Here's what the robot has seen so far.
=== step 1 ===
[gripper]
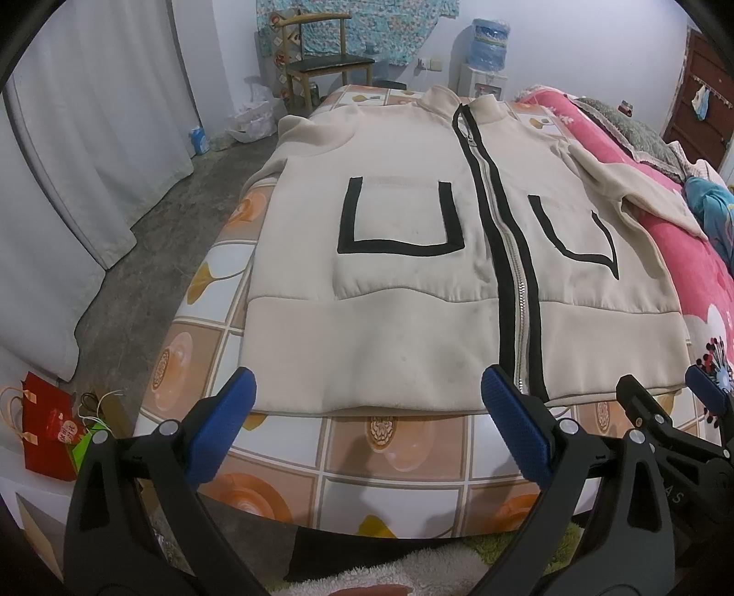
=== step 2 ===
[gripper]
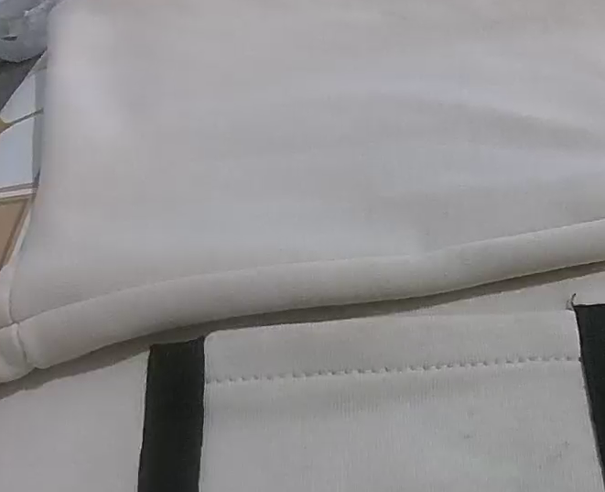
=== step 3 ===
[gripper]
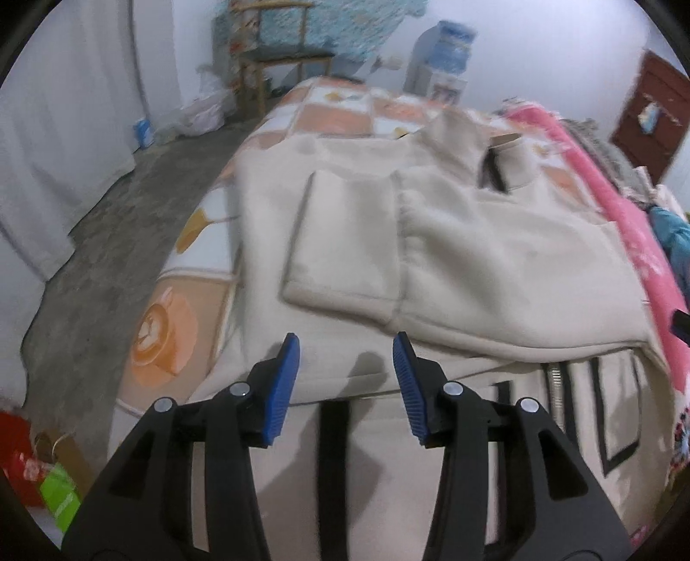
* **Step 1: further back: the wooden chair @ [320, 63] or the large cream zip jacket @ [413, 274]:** the wooden chair
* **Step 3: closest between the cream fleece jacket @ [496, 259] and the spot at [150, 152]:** the cream fleece jacket @ [496, 259]
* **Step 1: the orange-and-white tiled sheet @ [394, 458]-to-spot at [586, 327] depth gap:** 3.7 cm
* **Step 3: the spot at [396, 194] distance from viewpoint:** 18.8 cm
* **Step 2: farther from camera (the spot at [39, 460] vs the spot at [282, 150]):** the spot at [282, 150]
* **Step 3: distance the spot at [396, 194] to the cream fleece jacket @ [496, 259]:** 8.6 cm
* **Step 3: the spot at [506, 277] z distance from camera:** 15.3 cm
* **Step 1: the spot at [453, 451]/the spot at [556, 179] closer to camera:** the spot at [453, 451]
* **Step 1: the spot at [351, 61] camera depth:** 109.9 cm
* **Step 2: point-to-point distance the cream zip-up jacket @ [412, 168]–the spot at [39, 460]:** 13.2 cm
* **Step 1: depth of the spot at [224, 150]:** 135.0 cm
